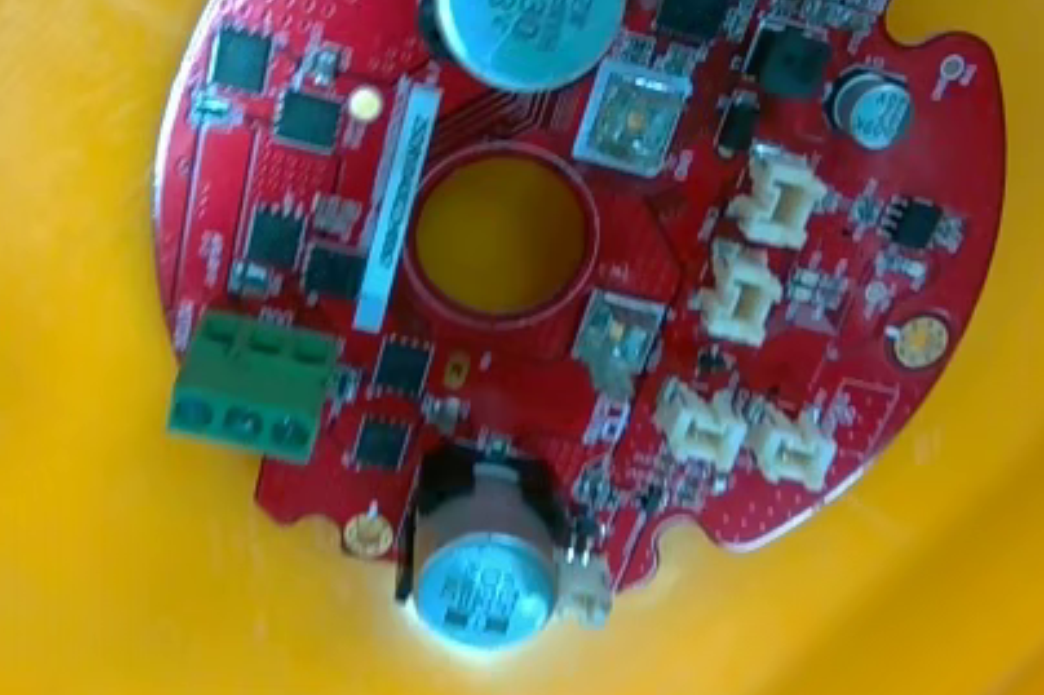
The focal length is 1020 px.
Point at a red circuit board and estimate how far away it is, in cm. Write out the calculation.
Location: (838, 316)
Opposite edges: (173, 92), (992, 253)
Span in pixels = √((992 − 173)² + (253 − 92)²) = 835 px
Actual span ≈ 9.0 cm
Distance from the camera = focal length × actual span / span in pixels = 1020 × 9.0 / 835 = 11.0 cm
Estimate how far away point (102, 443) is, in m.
0.124
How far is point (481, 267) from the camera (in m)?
0.118
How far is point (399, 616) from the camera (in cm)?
14.4
